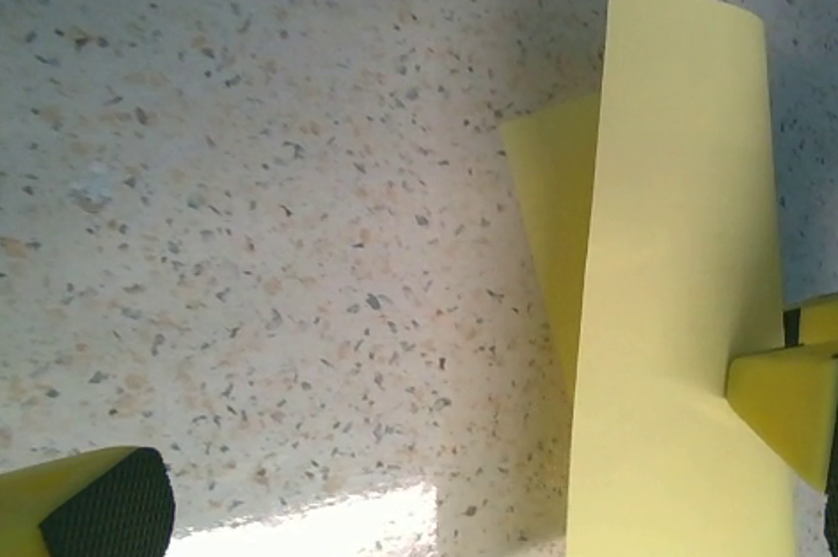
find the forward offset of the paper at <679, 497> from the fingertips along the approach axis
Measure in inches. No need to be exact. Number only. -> 3
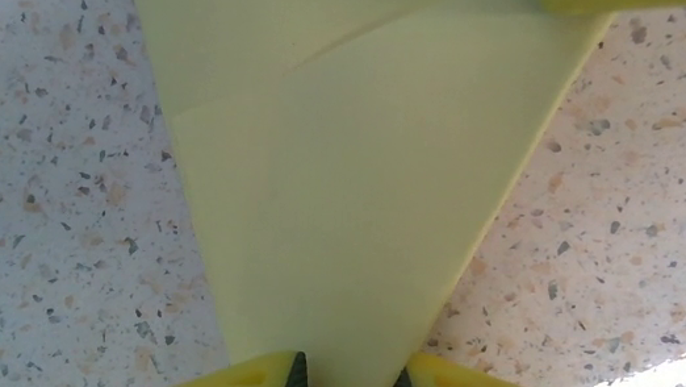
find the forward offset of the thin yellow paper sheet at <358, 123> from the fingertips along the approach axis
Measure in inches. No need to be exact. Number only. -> 1
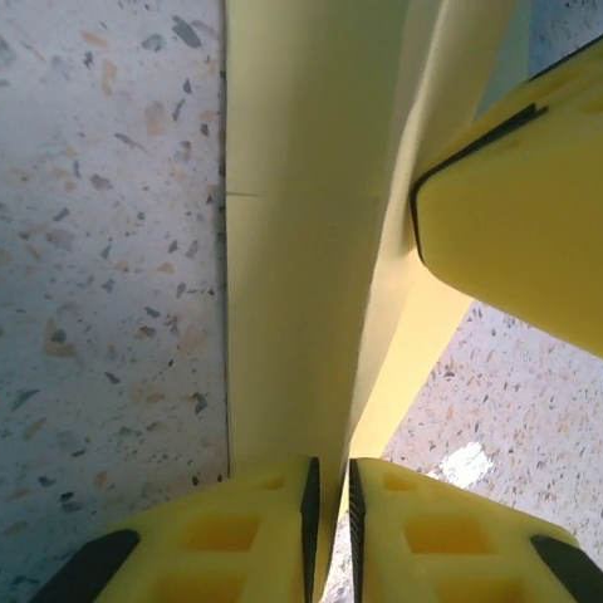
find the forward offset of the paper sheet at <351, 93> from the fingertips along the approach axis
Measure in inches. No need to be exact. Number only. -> 1
